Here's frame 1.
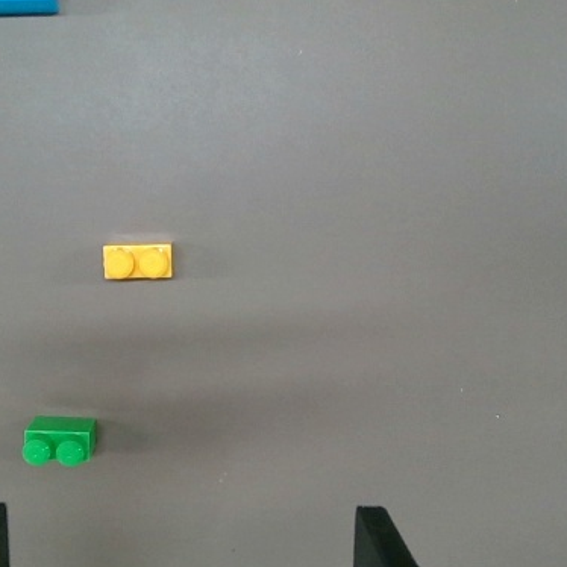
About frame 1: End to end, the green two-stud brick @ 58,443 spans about 6.6 cm.
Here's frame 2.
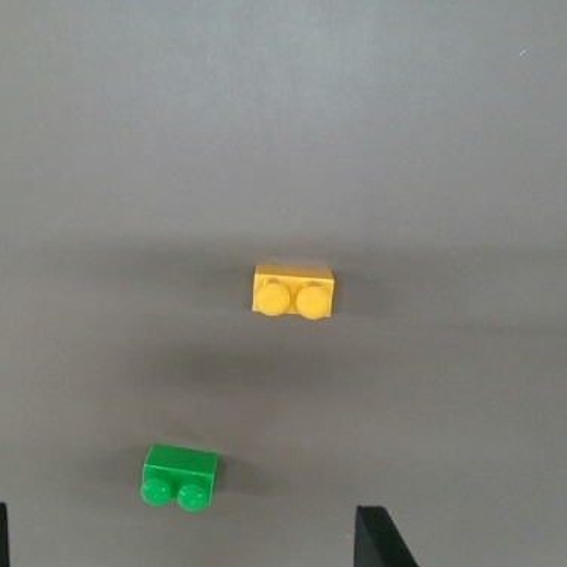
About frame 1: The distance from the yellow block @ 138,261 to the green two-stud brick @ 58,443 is 19.6 cm.
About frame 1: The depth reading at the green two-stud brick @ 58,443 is 57.1 cm.
